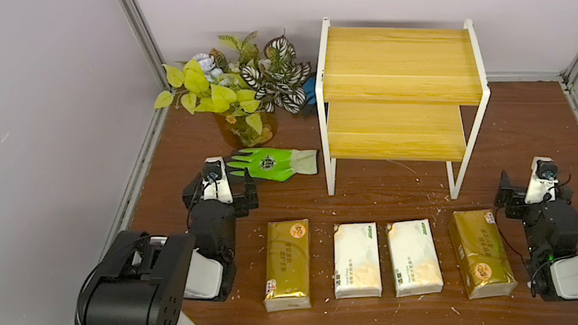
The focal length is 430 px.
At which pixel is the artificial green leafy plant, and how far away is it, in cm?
(242, 77), 84.5 cm
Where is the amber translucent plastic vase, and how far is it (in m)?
(239, 129), 1.029 m
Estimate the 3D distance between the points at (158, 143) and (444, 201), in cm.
74.3
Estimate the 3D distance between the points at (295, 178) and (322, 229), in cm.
14.5
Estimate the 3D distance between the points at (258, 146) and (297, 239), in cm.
31.4
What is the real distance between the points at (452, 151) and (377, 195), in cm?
21.8
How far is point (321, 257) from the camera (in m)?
0.90
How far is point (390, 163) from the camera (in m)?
1.06
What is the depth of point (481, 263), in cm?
81.2
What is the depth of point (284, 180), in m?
1.01
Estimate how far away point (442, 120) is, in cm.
92.6
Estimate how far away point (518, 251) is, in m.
0.82
